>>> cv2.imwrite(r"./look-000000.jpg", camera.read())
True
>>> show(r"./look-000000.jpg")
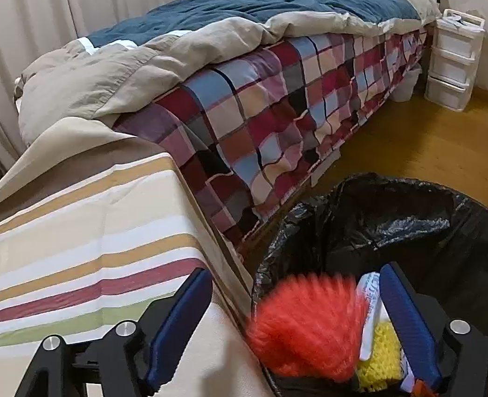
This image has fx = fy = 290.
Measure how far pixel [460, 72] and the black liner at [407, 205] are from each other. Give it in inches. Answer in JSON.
{"result_in": 58.8}

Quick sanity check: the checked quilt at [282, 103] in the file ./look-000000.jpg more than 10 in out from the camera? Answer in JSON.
{"result": true}

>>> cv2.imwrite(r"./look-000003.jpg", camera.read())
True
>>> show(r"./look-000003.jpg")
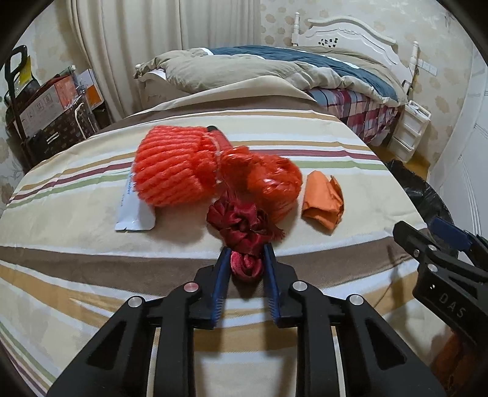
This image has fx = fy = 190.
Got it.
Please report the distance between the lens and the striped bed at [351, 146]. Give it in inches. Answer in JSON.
{"result_in": 8.7}

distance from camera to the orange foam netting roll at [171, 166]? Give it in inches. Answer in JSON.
{"result_in": 4.5}

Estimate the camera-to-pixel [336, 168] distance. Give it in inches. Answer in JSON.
{"result_in": 7.4}

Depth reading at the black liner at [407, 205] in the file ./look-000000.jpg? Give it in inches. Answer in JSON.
{"result_in": 10.6}

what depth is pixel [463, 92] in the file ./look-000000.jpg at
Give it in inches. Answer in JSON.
{"result_in": 46.1}

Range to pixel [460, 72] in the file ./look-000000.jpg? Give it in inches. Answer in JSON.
{"result_in": 44.5}

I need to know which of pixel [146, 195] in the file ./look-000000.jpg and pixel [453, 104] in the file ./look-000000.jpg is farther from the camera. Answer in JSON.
{"result": "pixel [453, 104] in the file ./look-000000.jpg"}

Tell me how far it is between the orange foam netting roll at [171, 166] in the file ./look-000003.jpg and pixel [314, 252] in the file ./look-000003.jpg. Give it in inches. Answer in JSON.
{"result_in": 4.6}

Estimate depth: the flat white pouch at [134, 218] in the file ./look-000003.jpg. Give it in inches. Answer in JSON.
{"result_in": 5.5}

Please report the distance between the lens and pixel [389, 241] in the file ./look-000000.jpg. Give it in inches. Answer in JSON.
{"result_in": 10.7}

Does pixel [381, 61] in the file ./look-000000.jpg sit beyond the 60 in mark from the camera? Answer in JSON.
{"result": false}

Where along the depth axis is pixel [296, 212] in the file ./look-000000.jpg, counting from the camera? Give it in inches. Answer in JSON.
{"result_in": 10.3}

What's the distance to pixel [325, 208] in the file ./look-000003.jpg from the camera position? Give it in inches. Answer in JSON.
{"result_in": 5.3}

